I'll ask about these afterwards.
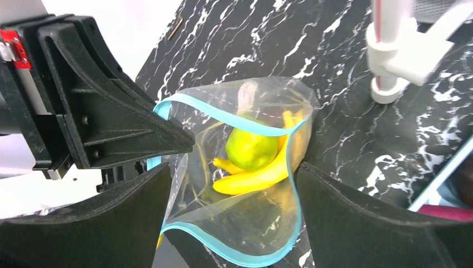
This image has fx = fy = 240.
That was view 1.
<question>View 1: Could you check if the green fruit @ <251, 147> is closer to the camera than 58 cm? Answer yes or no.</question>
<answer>Yes.</answer>
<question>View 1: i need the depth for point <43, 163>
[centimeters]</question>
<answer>16.3</answer>
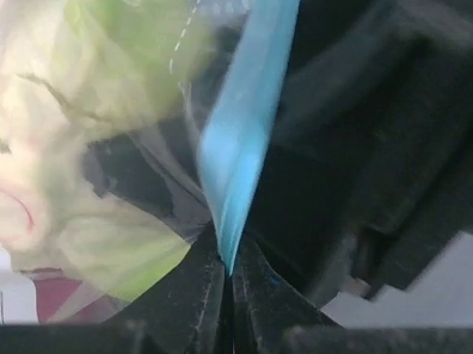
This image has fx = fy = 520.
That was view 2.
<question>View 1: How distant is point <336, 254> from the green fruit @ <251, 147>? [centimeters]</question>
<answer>23.2</answer>
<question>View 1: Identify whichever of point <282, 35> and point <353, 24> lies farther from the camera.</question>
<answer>point <282, 35></answer>
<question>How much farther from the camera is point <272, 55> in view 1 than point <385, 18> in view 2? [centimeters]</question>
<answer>34.9</answer>
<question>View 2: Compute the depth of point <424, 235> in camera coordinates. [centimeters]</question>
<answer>12.1</answer>
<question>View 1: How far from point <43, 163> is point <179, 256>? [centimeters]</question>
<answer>37.1</answer>
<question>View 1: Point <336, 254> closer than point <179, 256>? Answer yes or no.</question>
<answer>Yes.</answer>
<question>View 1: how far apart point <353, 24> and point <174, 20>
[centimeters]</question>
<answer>42.2</answer>
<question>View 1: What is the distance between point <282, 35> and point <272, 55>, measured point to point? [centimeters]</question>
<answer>4.1</answer>
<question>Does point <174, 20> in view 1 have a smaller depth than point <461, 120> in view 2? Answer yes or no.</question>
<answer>No.</answer>
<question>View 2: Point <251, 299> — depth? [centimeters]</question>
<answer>8.9</answer>
